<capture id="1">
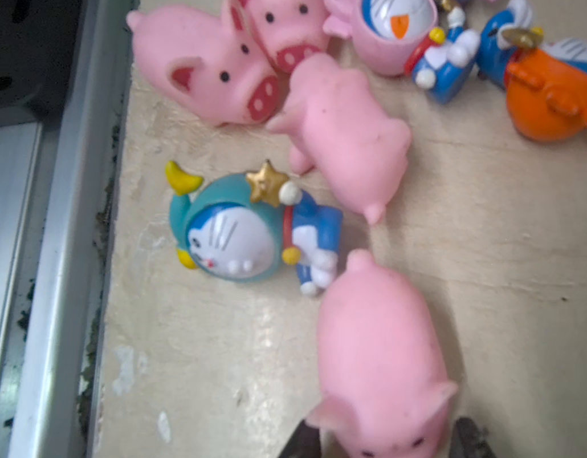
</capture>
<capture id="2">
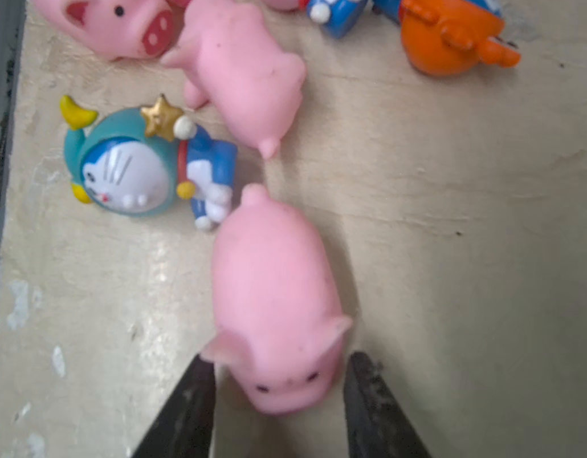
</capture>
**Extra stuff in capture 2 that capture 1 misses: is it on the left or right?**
Right.

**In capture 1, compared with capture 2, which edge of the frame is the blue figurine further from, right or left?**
Left.

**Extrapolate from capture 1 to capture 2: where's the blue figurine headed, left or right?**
Left.

